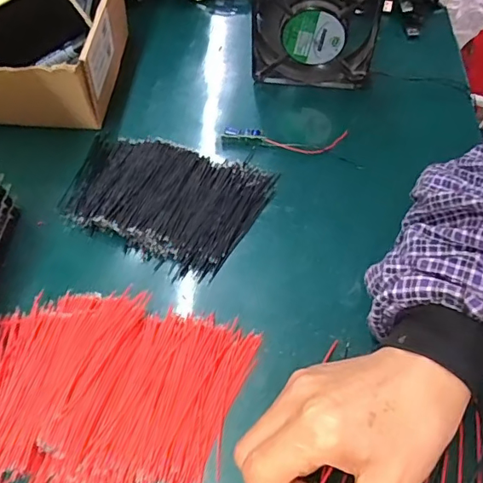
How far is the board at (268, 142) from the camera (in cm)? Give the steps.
Edge pixels: (220, 137), (347, 136)
Actual size ≈ 12.1 cm
Size in the image = √((347 − 220)² + (137 − 136)²) = 127 px
Focal length ≈ 490 px
Distance = focal length × actual size ÷ size in the image = 490 × 12.1 ÷ 127 = 46.7 cm
